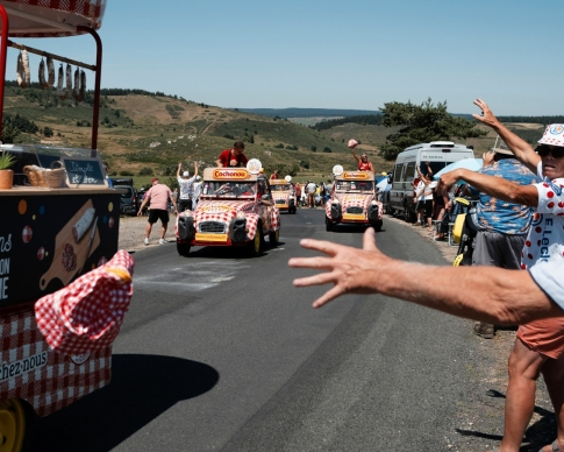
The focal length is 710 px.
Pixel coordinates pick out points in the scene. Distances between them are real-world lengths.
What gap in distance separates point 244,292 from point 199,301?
1.00 meters

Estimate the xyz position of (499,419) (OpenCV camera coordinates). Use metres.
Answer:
(1.57, 1.40, 5.15)

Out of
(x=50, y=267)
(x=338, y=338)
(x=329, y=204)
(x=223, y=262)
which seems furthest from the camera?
(x=329, y=204)

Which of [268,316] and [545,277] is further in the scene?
[268,316]

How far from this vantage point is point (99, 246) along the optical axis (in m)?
4.61

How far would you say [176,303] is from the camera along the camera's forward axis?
9767 millimetres

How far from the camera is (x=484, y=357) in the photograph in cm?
704

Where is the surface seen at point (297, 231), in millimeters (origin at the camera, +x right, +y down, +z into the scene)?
(511, 179, 24015)

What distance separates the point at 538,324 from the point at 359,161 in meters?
21.6

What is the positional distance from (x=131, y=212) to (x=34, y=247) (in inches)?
1059

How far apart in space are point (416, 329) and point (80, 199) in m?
5.06

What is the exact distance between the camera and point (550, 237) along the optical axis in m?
4.23

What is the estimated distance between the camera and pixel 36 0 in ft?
13.1

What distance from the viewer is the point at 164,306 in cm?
947

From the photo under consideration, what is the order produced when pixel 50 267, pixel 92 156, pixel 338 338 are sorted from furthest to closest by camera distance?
pixel 338 338 > pixel 92 156 > pixel 50 267

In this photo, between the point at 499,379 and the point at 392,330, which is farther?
the point at 392,330

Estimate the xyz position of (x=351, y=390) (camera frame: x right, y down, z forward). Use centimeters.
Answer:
(57, 136, 585)

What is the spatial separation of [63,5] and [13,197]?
1261 mm

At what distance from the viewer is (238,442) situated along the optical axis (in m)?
4.69

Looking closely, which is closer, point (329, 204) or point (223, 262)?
point (223, 262)

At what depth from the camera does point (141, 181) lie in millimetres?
57470

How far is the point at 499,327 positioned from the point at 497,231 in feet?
5.52

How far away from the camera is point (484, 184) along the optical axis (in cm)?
415
